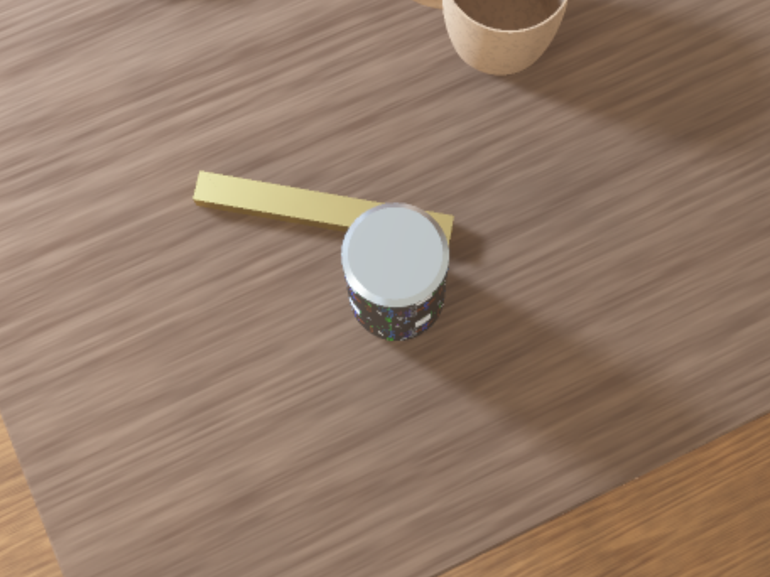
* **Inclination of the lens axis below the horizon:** 77°
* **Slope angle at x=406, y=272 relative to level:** 0°
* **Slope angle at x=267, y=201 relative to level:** 1°
